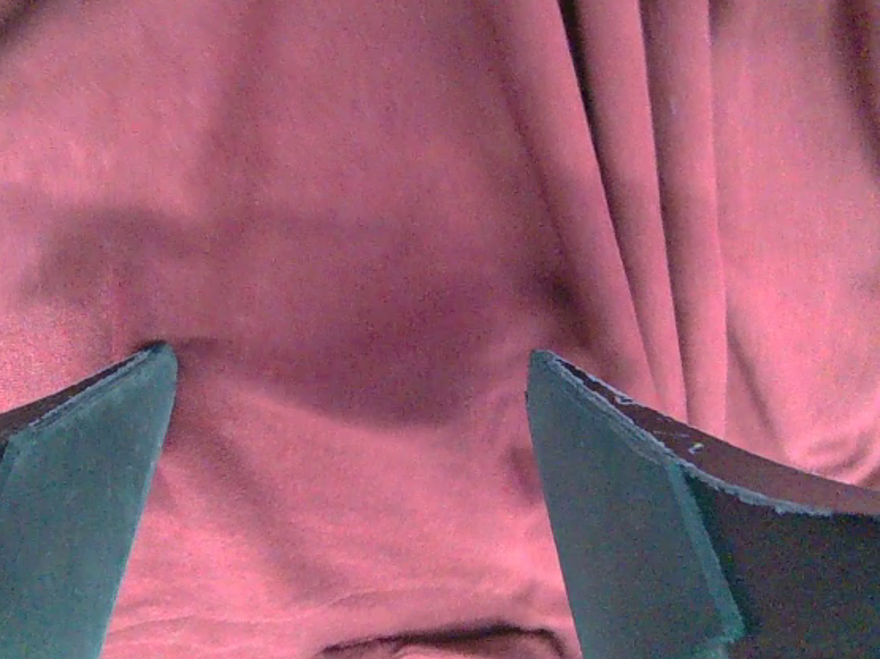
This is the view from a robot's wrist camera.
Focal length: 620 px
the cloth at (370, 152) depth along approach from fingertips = 1.0 inches
